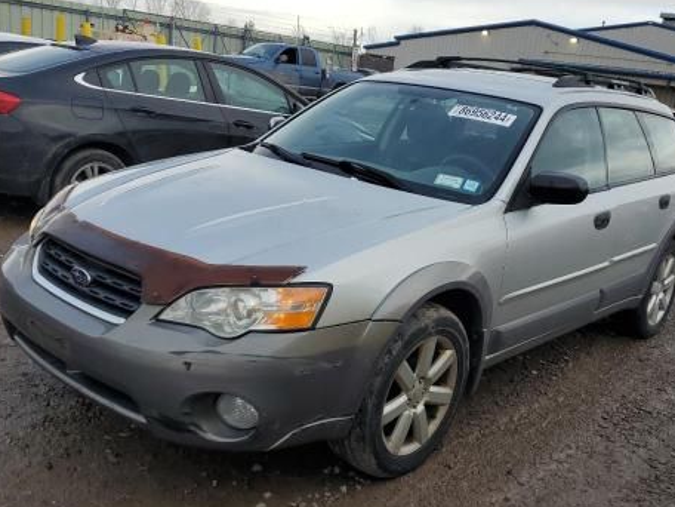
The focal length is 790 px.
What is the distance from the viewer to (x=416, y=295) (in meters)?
3.10

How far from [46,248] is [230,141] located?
4.29 meters

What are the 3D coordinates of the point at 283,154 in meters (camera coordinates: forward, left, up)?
(4.25, 0.29, 0.52)

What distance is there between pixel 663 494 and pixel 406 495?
48.1 inches

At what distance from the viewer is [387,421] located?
10.4 ft

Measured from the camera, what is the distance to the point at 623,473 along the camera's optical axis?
3.65m

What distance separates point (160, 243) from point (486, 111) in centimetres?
195

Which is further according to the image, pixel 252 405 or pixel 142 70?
pixel 142 70

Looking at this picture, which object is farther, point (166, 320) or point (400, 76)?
point (400, 76)

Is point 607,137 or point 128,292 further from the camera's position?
point 607,137

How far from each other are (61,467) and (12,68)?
4350 millimetres

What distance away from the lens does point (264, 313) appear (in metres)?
2.79

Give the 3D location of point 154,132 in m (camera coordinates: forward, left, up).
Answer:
(7.01, 1.60, 1.05)

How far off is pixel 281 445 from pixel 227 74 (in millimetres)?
5433

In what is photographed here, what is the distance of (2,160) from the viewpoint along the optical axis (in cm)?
620

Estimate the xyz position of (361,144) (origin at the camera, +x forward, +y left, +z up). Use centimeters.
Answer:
(418, -13, 57)

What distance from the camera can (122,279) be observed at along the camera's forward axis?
2.97m

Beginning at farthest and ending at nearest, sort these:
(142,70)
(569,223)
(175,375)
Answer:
(142,70), (569,223), (175,375)

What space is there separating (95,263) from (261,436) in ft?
3.08

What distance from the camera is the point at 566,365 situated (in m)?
4.97

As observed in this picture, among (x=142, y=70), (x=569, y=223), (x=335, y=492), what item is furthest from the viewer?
(x=142, y=70)

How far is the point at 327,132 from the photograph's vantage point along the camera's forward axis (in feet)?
14.4

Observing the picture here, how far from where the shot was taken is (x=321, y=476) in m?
3.34
